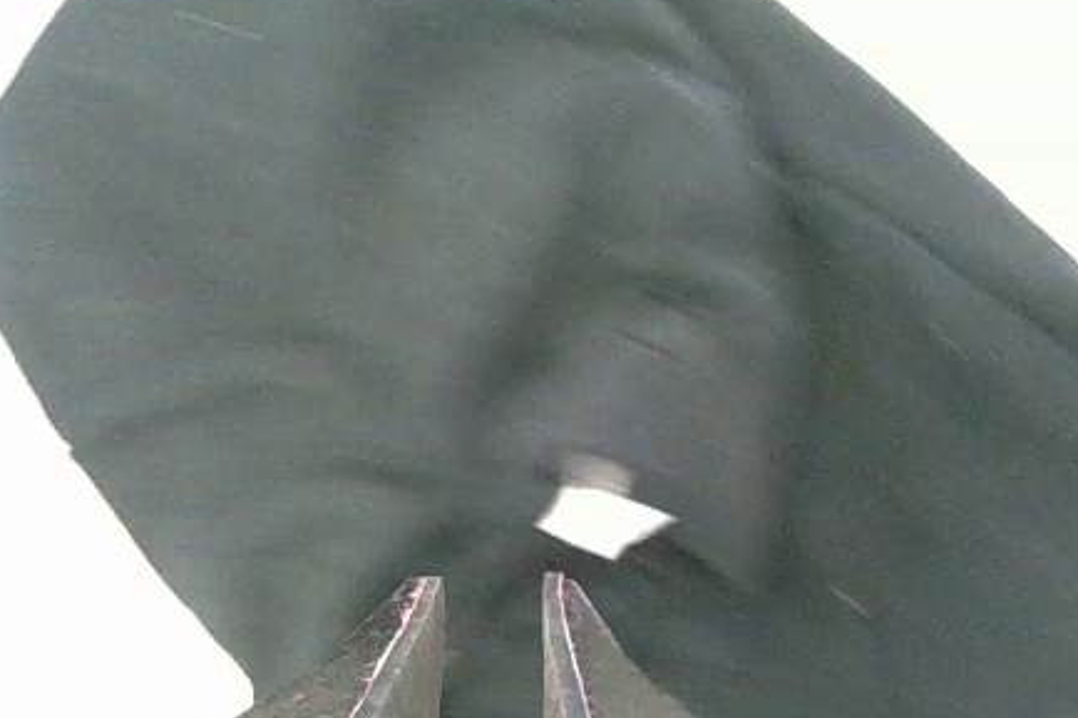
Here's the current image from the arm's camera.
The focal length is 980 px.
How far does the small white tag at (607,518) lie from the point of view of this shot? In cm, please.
Maybe 19.3 centimeters.
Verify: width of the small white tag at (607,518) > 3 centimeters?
No
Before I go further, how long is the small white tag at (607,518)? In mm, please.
Best guess, 20 millimeters.
